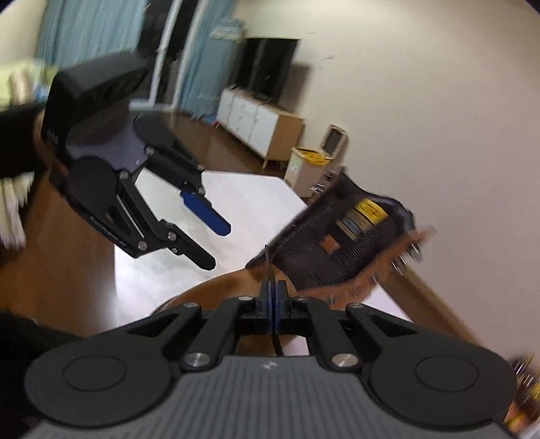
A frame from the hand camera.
### Would you say the small bin located at (314, 164) is behind the low white cabinet located at (260, 125), depth-wise, from the camera's view?
no

### Can you tell how far point (246, 96) is from the camera? Give it in meters. Digits only.
2.73

### Work out how far point (406, 40) is from the low white cabinet located at (260, 125). Give it in meters. Digits only.
1.67

### Checking: how far is point (406, 40) from my camera right now? Give it in meters. Digits only.
1.33

